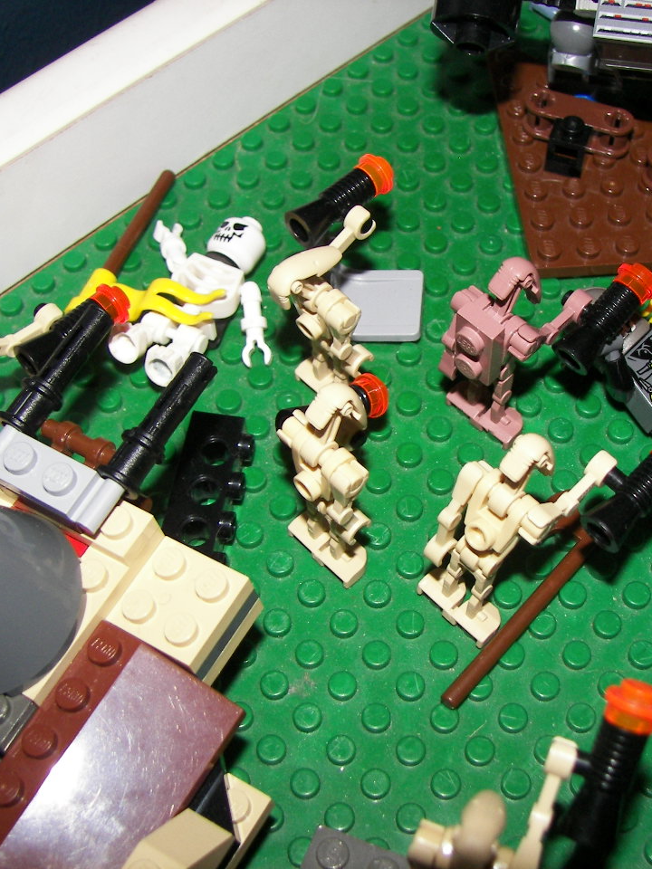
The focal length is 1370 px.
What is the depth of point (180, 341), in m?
0.259
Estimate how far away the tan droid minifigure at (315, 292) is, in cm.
24.6
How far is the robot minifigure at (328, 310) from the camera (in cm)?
24.6
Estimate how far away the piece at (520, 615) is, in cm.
23.8
